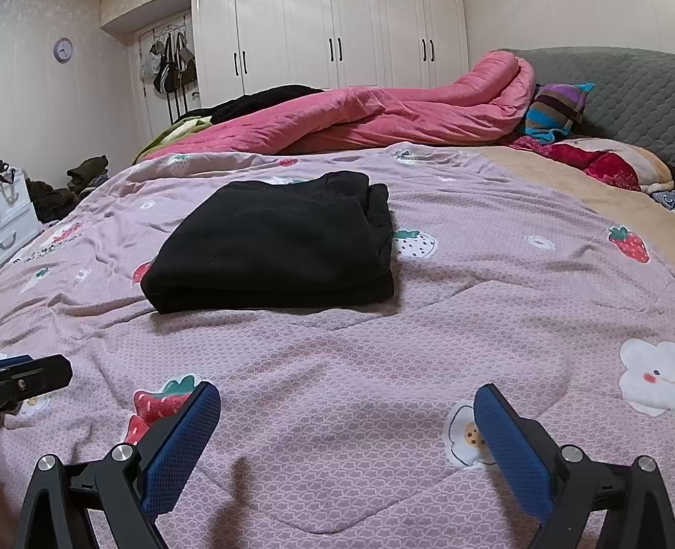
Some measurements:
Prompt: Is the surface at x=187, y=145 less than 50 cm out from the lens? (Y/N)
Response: N.

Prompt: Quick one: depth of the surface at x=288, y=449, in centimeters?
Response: 11.4

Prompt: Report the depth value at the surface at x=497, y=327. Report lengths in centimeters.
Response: 16.9

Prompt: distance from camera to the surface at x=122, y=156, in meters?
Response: 2.441

